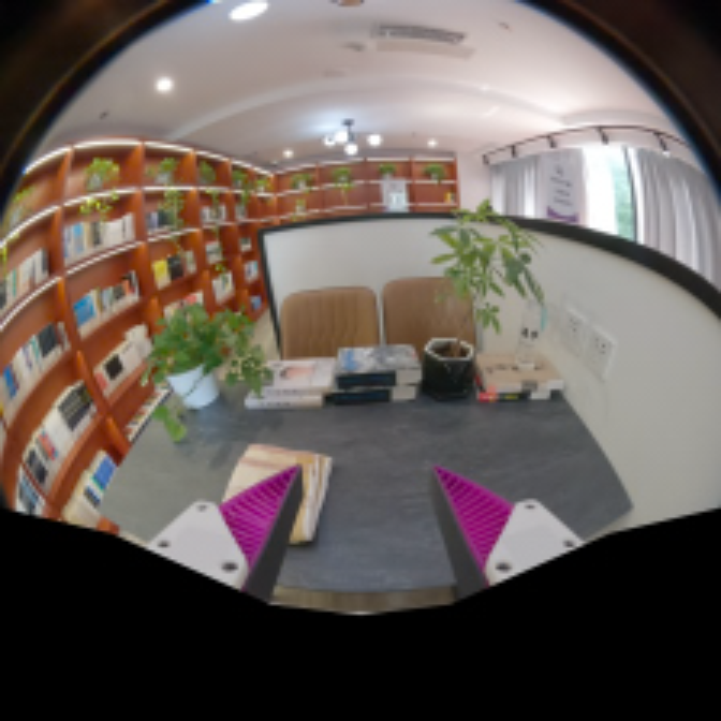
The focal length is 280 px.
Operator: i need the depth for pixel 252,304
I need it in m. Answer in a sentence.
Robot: Its depth is about 3.56 m.
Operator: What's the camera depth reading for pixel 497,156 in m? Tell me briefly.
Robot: 3.01 m.
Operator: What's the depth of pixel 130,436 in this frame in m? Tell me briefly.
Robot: Roughly 1.39 m from the viewpoint.
